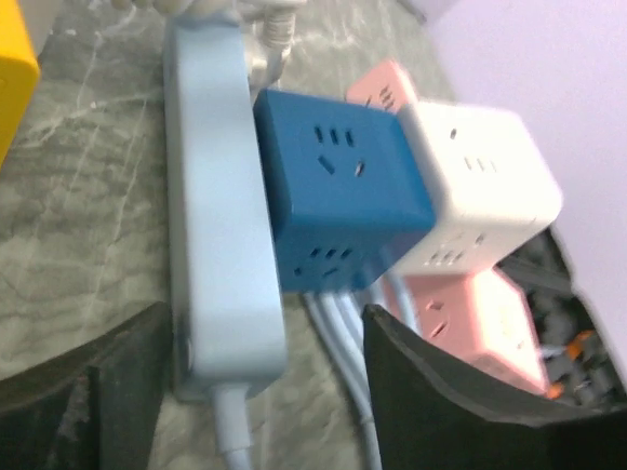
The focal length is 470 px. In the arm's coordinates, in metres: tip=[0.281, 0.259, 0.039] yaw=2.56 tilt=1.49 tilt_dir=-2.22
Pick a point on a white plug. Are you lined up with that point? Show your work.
White plug: pixel (490, 183)
Where the gripper would land if lowered vertically: (203, 350)
Error right in the image ≈ 0.060 m
Error up in the image ≈ 0.053 m
Image right, in the arm's axes = (cos(yaw), sin(yaw)) = (cos(2.56), sin(2.56)) = (-0.836, 0.549)
Image up, in the arm's axes = (-sin(yaw), cos(yaw)) = (-0.549, -0.836)
Move = error right × image right + error up × image up = 0.060 × (-0.836, 0.549) + 0.053 × (-0.549, -0.836) = (-0.079, -0.011) m
New position = tip + move = (0.281, 0.259) + (-0.079, -0.011) = (0.202, 0.248) m
Distance to move = √((-0.079)² + (-0.011)²) = 0.080 m
Lined up (within 0.02 m)? 0.080 ≥ 0.02, so no
